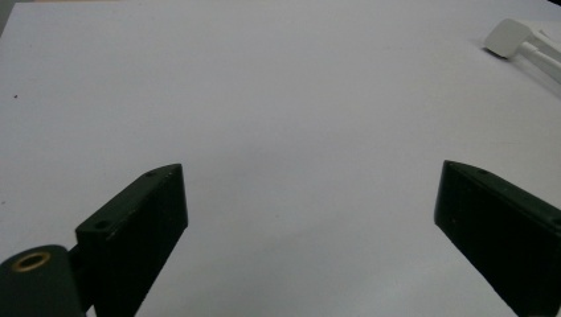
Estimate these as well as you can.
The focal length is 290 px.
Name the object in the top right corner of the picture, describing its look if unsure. a white plastic object with a thin handle
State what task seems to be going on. possibly reaching for an object on a table
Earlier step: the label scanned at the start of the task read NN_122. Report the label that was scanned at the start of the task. NN_122
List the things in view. Two black gripper fingers, a white tabletop and a white plastic object with a thin handle are in view.
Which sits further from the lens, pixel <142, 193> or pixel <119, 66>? The more distant is pixel <119, 66>.
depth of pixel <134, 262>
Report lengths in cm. About 6.7 centimeters from the camera.
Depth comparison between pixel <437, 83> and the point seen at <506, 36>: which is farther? Looks like the point seen at <506, 36>.
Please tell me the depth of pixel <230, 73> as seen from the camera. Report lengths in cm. Roughly 26.3 centimeters.
